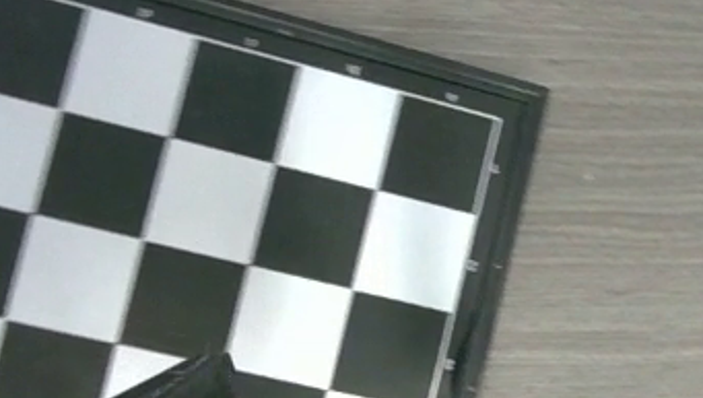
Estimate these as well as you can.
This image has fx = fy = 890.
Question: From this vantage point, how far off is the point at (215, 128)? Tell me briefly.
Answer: Approximately 31.7cm.

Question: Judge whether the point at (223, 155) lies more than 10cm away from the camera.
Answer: yep

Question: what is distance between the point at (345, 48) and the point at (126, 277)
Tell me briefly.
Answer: About 10.7cm apart.

